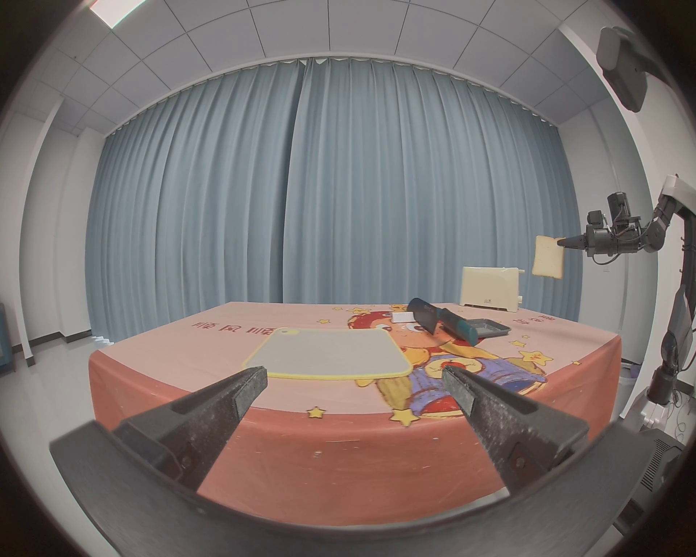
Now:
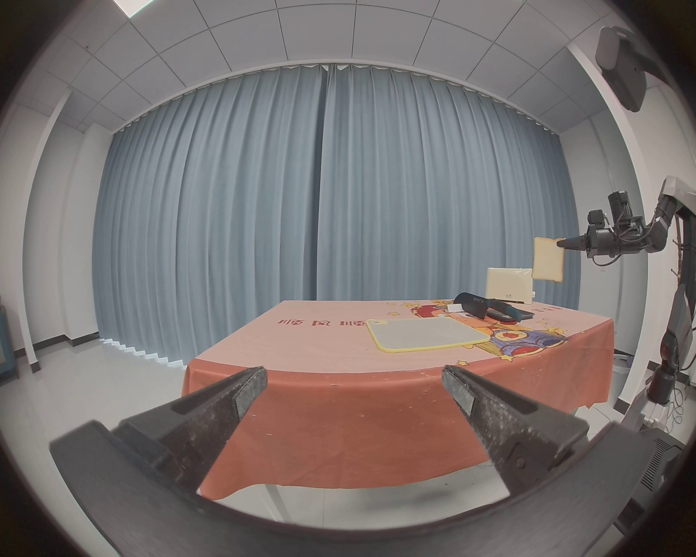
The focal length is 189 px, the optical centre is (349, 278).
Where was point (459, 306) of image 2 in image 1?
[410, 314]
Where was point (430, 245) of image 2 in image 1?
[407, 243]
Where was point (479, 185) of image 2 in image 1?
[466, 178]
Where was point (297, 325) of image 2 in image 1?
[207, 329]
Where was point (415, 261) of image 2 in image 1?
[391, 260]
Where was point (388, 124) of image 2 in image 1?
[365, 115]
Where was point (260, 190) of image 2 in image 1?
[231, 189]
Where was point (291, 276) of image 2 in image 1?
[258, 276]
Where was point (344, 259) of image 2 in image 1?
[313, 258]
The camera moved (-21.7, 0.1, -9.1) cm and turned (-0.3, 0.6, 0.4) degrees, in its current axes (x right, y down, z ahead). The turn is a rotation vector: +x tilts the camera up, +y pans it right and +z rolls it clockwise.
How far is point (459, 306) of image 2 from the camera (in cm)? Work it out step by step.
Same point in image 1: (410, 314)
Lens distortion: too large to triangulate
Depth by eye: about 59.0 cm
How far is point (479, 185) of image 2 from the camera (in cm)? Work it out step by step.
Same point in image 1: (466, 178)
Lens distortion: too large to triangulate
Depth by eye: about 130.9 cm
